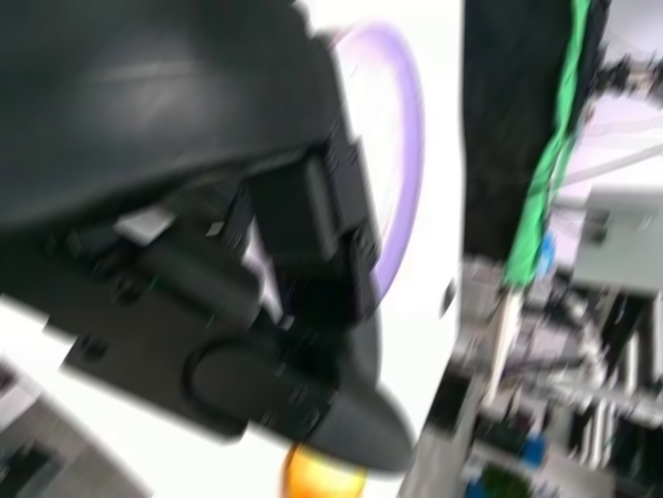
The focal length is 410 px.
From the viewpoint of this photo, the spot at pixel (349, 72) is 25 centimetres away.
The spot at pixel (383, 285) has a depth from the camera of 34 centimetres.
